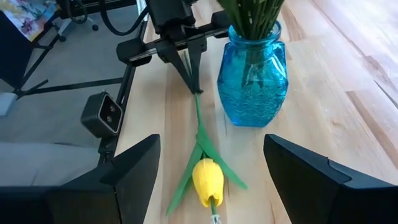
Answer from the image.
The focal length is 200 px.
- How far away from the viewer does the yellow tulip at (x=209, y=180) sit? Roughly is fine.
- Approx. 0.19 m
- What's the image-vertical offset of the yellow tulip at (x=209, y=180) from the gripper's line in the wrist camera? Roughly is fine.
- Down 0.08 m
